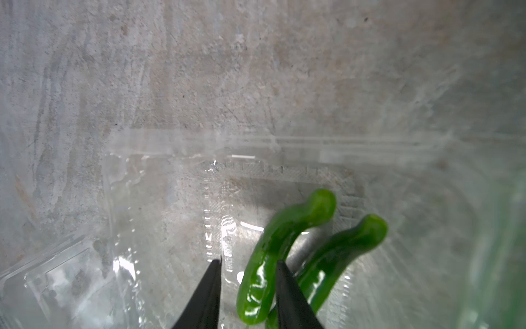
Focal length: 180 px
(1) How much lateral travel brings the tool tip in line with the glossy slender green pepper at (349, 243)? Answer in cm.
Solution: 5.2 right
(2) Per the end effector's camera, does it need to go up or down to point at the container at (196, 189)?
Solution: up
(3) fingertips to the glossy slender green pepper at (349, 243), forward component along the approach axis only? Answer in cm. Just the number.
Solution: 1.0
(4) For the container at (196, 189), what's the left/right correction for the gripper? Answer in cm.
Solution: 4.5 left
